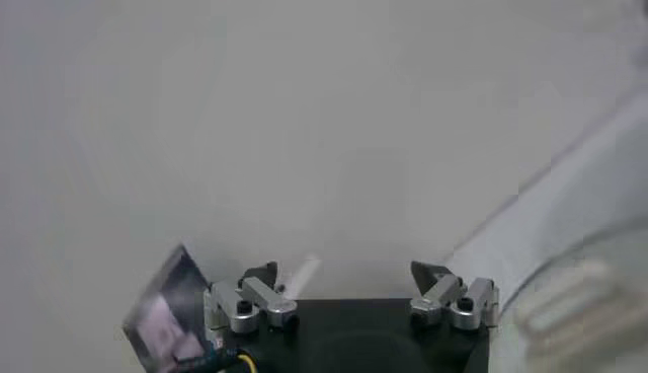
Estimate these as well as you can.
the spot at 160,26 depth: 71.3 centimetres.
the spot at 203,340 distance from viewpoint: 76.7 centimetres.
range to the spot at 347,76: 64.8 centimetres.
